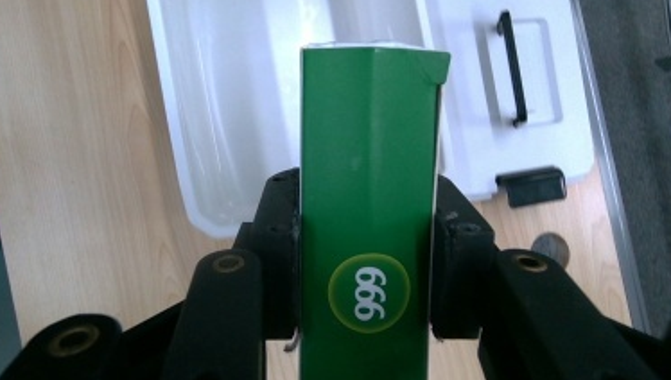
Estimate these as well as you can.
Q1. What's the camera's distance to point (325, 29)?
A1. Roughly 37.7 centimetres

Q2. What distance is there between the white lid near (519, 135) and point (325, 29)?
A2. Roughly 21.8 centimetres

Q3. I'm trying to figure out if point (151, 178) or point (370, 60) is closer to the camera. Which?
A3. Point (370, 60)

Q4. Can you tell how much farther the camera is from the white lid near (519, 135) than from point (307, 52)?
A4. Roughly 31.2 centimetres

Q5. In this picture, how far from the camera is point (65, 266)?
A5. Roughly 32.9 centimetres

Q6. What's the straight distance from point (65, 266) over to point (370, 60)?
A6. Roughly 36.0 centimetres

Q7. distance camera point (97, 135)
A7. Roughly 33.6 centimetres

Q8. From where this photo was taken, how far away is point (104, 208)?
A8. Roughly 33.6 centimetres

